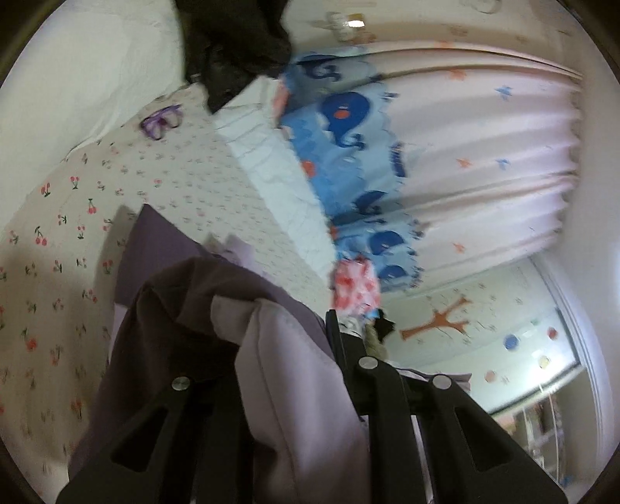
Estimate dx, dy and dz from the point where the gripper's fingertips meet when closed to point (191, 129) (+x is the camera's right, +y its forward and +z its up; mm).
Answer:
(-214, 215, 272)

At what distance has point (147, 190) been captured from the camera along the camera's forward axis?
234 millimetres

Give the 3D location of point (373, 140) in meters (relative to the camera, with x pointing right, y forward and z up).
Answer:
(0.291, 0.971, 0.548)

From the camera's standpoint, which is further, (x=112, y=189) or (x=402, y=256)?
(x=402, y=256)

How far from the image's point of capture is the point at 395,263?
4.979 feet

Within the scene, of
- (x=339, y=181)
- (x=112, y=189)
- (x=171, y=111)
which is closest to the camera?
(x=112, y=189)

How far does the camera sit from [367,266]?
1.289 meters

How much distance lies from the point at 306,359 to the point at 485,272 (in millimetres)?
2166

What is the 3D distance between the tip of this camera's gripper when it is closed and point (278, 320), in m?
0.066

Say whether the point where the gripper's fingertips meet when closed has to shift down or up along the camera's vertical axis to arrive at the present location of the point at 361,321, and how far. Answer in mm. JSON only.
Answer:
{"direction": "down", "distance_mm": 299}

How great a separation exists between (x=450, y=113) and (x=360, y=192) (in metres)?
0.641

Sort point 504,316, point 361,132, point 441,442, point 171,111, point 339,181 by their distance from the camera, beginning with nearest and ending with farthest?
point 441,442 < point 171,111 < point 361,132 < point 339,181 < point 504,316

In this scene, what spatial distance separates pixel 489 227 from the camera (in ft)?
4.040

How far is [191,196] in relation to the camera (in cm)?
32.4

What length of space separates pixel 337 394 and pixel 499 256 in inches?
79.58

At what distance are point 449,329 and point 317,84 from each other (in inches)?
72.31

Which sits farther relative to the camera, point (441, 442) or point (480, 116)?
point (480, 116)

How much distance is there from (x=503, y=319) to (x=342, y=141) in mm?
1765

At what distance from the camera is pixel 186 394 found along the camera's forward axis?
0.061 metres

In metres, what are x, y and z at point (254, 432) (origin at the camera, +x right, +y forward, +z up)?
(-0.015, 0.052, -0.048)

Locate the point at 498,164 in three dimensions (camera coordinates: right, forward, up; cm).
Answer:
(105.9, 94.9, 54.2)

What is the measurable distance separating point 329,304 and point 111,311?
2.798ft

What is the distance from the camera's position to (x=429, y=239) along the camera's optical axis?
4.368 feet

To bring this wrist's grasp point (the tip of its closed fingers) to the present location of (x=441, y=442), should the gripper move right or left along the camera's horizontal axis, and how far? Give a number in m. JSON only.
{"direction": "right", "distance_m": 0.036}

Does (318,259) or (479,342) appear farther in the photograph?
(479,342)

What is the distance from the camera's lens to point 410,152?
39.41 inches

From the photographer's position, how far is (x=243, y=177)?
53.7 cm
